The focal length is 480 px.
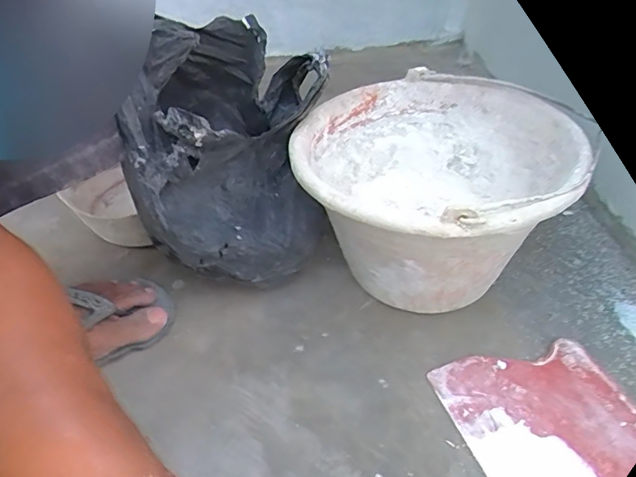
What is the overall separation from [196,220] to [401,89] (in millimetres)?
267

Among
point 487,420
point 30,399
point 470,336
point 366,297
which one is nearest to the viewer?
point 30,399

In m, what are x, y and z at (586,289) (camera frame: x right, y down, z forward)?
(0.277, 0.052, 0.498)

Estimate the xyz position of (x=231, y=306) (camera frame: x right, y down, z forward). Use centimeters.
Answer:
(-8.9, 7.0, 49.7)

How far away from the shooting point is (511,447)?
1.243ft

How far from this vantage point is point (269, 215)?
46.7 cm

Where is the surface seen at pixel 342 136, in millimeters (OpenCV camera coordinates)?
(26, -108, 511)

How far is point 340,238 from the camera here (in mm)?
454

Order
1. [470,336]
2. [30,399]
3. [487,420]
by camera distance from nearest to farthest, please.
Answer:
1. [30,399]
2. [487,420]
3. [470,336]

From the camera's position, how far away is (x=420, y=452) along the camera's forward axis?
37.7 centimetres

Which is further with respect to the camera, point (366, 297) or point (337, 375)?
point (366, 297)

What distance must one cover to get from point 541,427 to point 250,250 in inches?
11.28

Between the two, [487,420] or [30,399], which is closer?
[30,399]

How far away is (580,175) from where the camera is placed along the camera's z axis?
0.39 metres

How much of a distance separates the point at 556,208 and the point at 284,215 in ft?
0.79

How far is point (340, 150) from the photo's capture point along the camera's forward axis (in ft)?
1.68

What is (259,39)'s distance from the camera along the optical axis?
474 millimetres

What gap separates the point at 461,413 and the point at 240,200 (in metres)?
0.27

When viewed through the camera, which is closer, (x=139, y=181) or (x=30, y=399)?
(x=30, y=399)

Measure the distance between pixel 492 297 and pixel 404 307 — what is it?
9.7 centimetres

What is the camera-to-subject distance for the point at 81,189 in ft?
1.97

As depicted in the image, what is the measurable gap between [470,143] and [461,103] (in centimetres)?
4.5

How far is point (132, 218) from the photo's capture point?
1.711ft
